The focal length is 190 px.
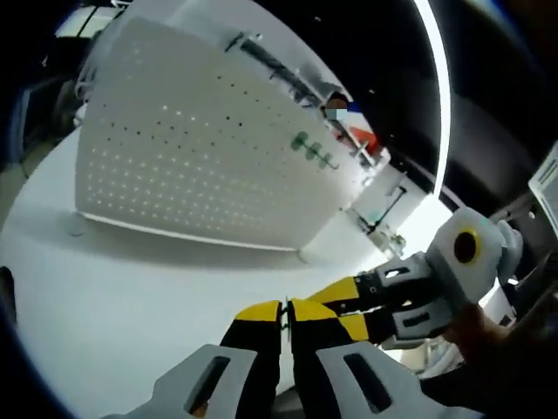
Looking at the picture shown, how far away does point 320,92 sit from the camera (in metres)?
2.563

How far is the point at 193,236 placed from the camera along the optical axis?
403 mm

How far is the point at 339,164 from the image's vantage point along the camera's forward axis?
0.470 metres

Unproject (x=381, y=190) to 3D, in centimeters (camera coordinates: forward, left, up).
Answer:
(475.6, -287.2, 65.2)

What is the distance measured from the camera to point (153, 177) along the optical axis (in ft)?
0.876

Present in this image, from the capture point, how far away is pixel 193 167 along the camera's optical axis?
0.974ft

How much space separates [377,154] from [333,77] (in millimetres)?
2372

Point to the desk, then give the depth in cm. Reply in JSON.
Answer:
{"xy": [131, 289], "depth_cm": 21.4}

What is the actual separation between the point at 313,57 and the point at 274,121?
10.154 feet

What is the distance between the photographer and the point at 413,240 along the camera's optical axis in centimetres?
417.6

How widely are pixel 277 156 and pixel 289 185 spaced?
92mm

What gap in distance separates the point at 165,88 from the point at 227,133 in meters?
0.134

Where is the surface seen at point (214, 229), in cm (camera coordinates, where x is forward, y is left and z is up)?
(41.9, 16.0, -3.7)

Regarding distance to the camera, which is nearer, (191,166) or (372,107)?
(191,166)

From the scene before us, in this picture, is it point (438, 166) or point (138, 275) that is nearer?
point (138, 275)

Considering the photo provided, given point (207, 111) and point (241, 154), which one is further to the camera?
point (241, 154)

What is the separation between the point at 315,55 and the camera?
2186 millimetres

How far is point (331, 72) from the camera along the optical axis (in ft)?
8.288
